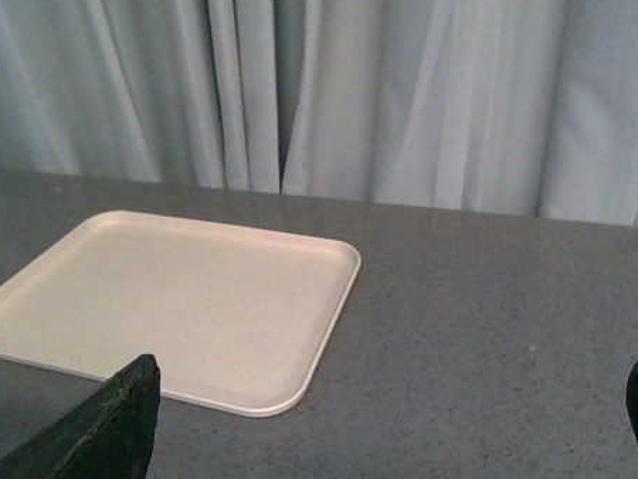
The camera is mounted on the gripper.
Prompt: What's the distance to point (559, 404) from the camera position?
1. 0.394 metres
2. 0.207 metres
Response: 1.

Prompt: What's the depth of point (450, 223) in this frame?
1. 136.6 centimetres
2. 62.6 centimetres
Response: 2.

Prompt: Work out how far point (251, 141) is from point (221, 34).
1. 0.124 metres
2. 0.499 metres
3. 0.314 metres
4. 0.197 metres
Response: 1.

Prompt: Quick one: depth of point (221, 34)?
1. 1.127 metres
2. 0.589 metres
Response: 2.

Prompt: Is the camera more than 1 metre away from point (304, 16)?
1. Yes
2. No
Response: 2.

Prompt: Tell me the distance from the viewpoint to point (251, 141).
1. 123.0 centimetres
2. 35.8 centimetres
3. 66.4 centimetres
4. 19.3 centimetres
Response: 3.

